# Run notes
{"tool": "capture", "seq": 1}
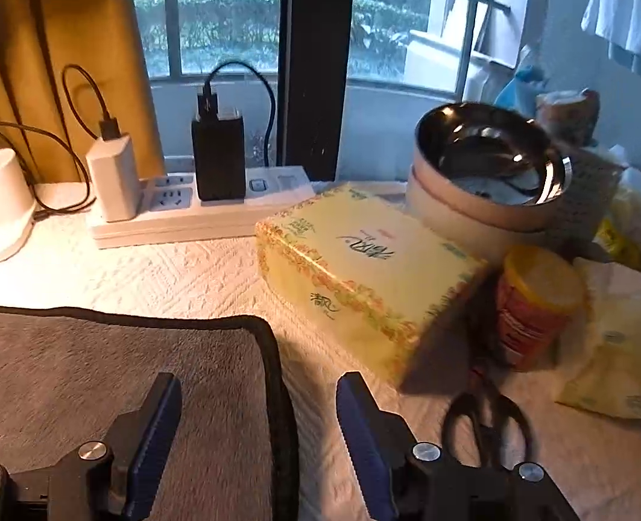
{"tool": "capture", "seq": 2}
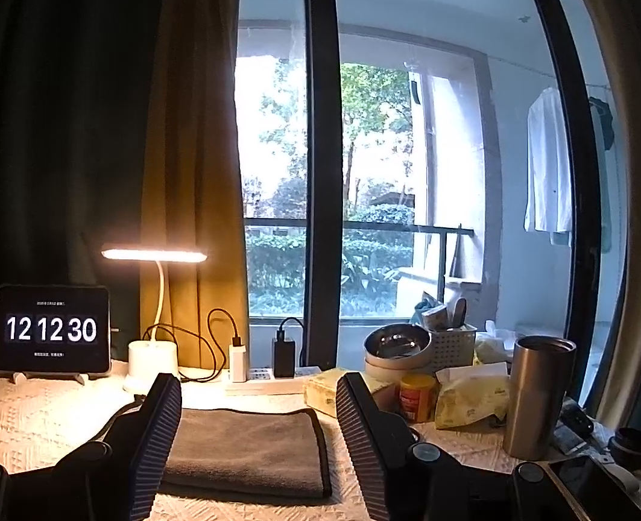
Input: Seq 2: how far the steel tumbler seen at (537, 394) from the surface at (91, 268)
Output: Approximately 789 mm.
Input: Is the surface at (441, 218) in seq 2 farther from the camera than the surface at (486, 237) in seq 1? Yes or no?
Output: Yes.
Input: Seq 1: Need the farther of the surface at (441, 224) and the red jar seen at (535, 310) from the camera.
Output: The surface at (441, 224).
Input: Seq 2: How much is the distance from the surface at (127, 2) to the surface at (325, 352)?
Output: Approximately 927 mm.
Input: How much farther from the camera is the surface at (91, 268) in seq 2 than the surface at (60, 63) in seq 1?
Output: 406 mm.
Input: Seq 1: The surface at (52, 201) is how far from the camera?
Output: Approximately 302 mm.
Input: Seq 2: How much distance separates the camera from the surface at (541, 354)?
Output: Approximately 388 mm.
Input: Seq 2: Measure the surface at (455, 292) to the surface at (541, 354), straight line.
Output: Approximately 2129 mm.
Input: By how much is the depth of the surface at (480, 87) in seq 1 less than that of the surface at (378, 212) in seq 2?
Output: 634 mm.
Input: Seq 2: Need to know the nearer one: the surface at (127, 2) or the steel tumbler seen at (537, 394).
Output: The steel tumbler seen at (537, 394).
